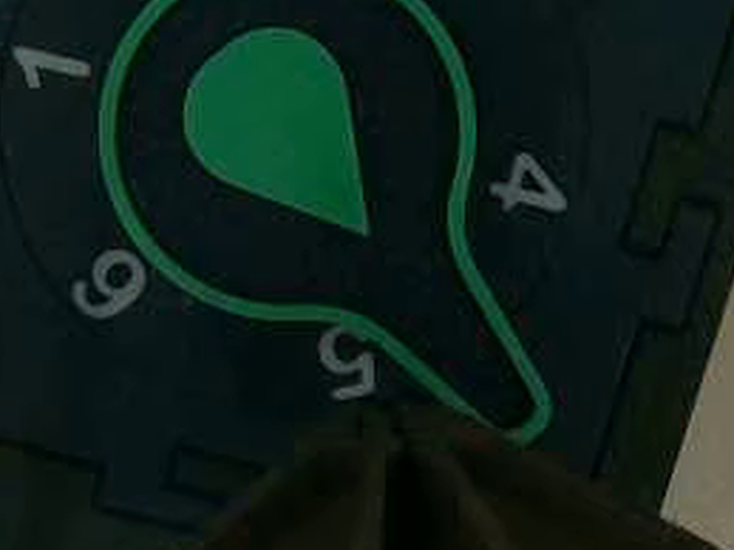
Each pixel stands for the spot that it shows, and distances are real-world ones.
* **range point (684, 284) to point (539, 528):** 69 mm
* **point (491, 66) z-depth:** 153 mm
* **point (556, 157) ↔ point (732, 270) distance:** 27 mm
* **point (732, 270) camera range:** 159 mm
